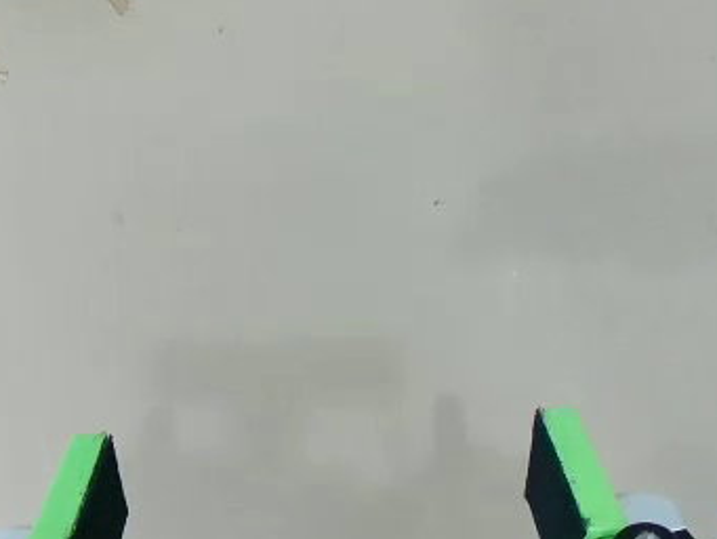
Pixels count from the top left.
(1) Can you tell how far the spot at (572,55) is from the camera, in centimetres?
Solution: 24.4 centimetres
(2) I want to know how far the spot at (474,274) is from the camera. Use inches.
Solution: 9.5 inches
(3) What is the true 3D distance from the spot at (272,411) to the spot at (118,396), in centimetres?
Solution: 5.3 centimetres
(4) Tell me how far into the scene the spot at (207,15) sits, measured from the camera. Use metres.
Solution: 0.254 metres
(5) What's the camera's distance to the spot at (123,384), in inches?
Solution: 9.8 inches
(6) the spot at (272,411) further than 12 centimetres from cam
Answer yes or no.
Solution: Yes
